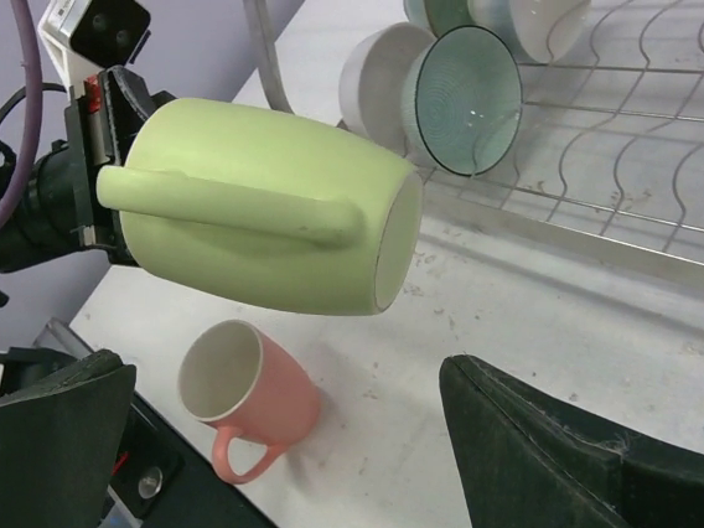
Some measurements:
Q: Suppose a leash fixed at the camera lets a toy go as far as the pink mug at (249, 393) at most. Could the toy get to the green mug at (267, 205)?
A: yes
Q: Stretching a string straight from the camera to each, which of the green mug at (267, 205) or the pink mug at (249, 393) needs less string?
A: the green mug
